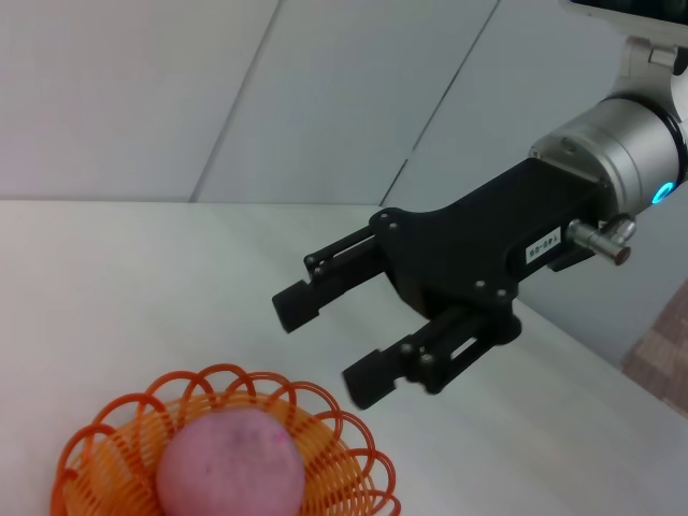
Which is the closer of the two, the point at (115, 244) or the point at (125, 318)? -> point at (125, 318)
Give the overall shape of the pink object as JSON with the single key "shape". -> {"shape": "round"}
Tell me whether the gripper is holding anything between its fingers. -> No, there is nothing between the gripper's fingers.
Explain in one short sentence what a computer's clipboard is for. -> It temporarily stores copied or cut content so that it can be pasted elsewhere.
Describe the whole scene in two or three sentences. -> A black two-fingered robot gripper on a silver wrist reaches in from the upper right over a white surface. Below it, at the bottom of the photo, is an orange basket with a looped rim holding a round pink object. Plain pale panels stand behind the surface.
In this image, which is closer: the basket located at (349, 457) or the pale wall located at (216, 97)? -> basket
